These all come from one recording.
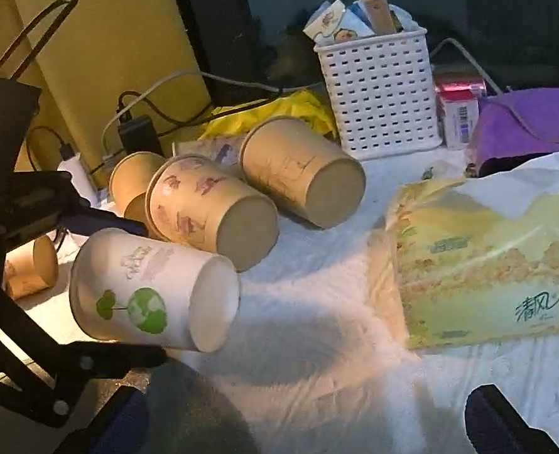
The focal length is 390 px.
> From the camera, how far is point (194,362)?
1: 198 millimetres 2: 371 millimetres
1: 198 millimetres
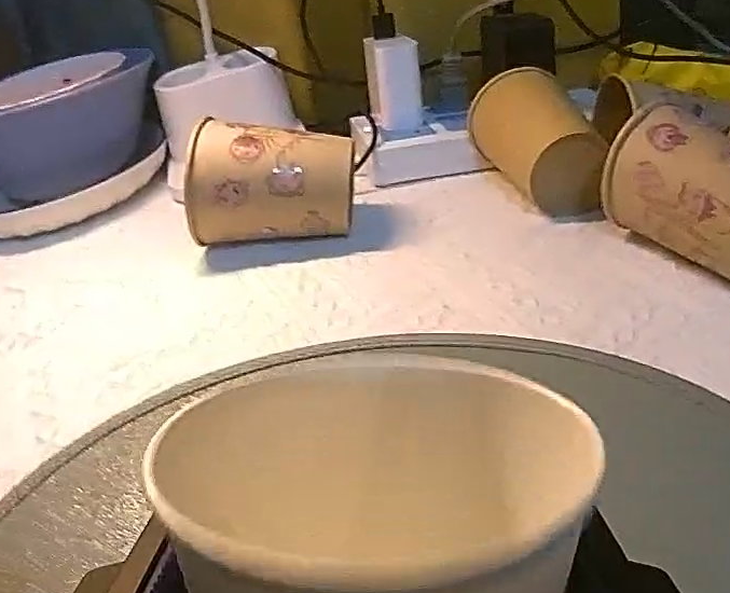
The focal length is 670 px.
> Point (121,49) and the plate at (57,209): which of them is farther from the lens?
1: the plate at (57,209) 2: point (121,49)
2: point (121,49)
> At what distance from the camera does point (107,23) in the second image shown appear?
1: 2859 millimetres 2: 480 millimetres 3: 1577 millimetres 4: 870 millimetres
2: 480 millimetres
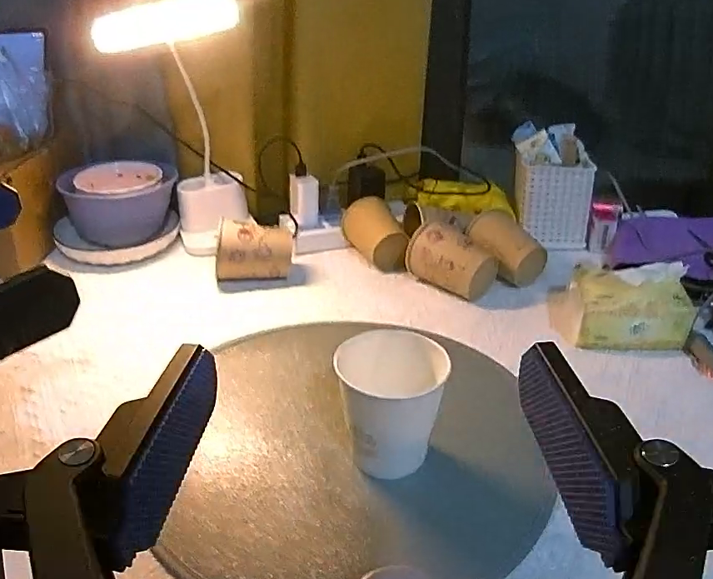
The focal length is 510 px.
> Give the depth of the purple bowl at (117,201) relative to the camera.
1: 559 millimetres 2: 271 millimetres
1: 559 millimetres
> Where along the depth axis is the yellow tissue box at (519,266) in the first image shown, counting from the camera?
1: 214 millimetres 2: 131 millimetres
2: 131 millimetres
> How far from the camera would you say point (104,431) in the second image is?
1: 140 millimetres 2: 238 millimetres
2: 238 millimetres
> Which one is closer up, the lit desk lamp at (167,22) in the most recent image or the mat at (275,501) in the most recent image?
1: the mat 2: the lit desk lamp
1: the mat
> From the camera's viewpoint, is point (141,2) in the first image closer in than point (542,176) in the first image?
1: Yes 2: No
2: No
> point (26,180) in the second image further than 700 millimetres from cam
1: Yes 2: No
2: No
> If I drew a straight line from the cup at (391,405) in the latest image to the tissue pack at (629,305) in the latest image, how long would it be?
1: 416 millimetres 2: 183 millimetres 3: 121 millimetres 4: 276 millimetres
4: 276 millimetres
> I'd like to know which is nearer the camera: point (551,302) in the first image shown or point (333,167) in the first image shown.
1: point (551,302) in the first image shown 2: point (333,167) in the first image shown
1: point (551,302) in the first image shown
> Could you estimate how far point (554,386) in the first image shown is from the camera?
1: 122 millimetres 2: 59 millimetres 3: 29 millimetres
1: 122 millimetres
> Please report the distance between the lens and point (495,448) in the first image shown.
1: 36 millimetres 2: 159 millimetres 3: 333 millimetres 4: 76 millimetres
4: 76 millimetres
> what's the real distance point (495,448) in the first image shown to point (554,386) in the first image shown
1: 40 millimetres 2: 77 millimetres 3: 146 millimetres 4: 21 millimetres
2: 77 millimetres
